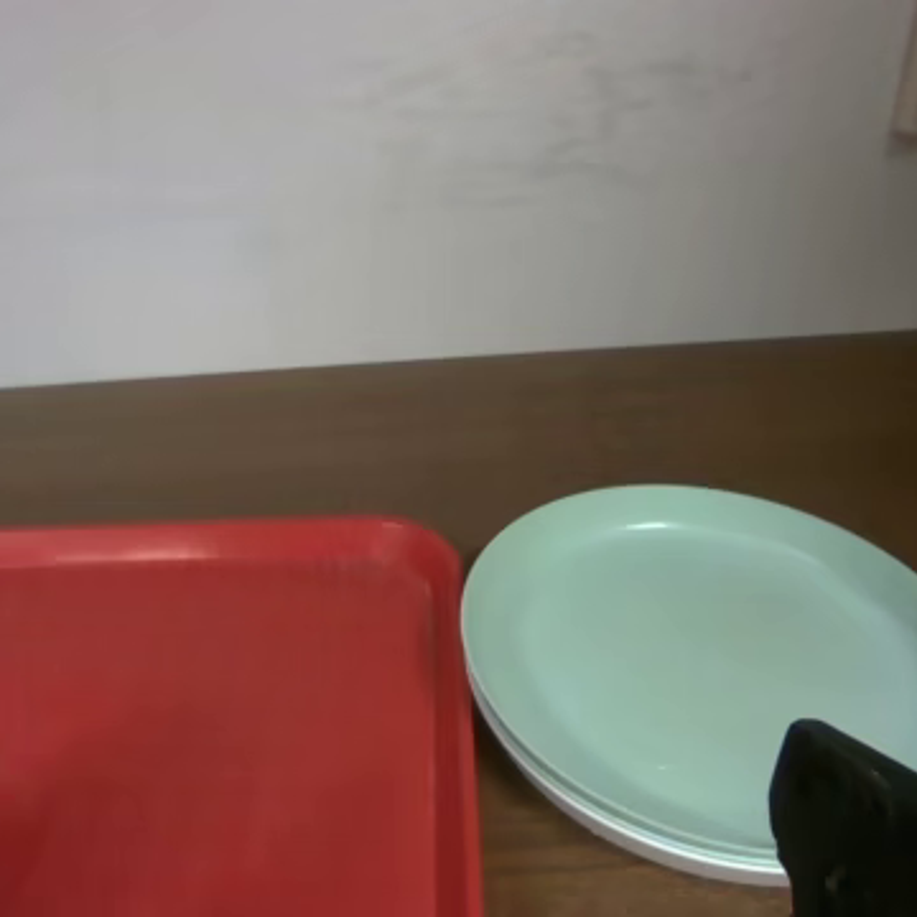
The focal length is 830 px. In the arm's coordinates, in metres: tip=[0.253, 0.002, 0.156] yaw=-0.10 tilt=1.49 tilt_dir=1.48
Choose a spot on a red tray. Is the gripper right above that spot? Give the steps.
Red tray: pixel (205, 673)
Where the gripper would land: below the picture
Error right in the picture ≈ -0.088 m
Error up in the picture ≈ 0.192 m
Picture right, in the arm's axes = (cos(yaw), sin(yaw)) = (cos(-0.10), sin(-0.10)) = (0.995, -0.100)
Picture up, in the arm's axes = (-sin(yaw), cos(yaw)) = (0.100, 0.995)
Move = error right × picture right + error up × picture up = -0.088 × (0.995, -0.100) + 0.192 × (0.100, 0.995) = (-0.068, 0.200) m
Goal = tip + move = (0.253, 0.002) + (-0.068, 0.200) = (0.185, 0.202) m
Length of the move = √((-0.068)² + 0.200²) = 0.211 m
Lined up (within 0.02 m)? 0.211 ≥ 0.02, so no
